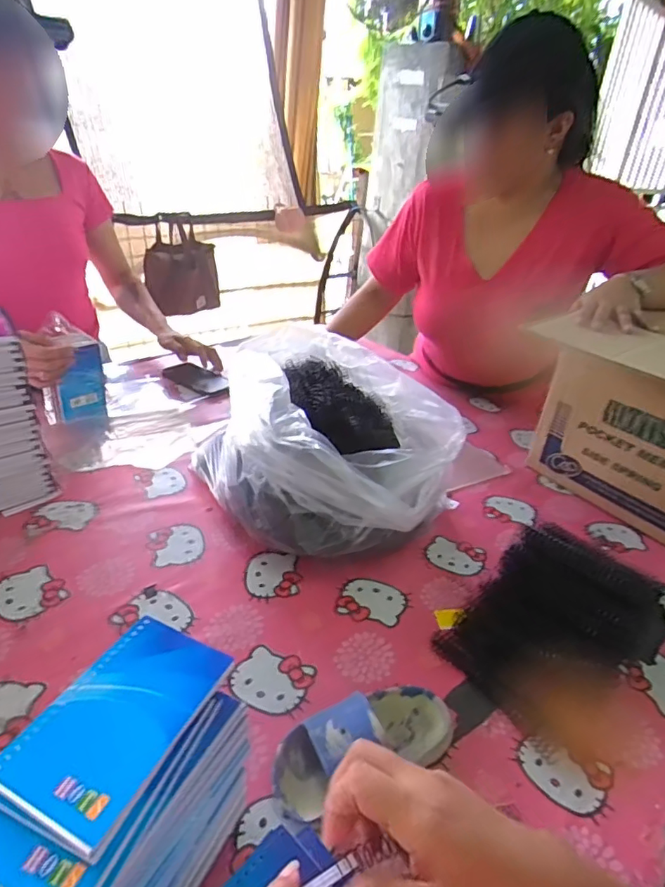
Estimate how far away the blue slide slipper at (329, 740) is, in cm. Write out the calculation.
Opposite edges: (273, 794), (447, 707)
Actual size across the line of sight ≈ 17.7 cm
Size in pixels = √((447 − 273)² + (794 − 707)²) = 195 px
Focal length ≈ 530 px
Distance = focal length × actual size / size in pixels = 530 × 17.7 / 195 = 48.1 cm
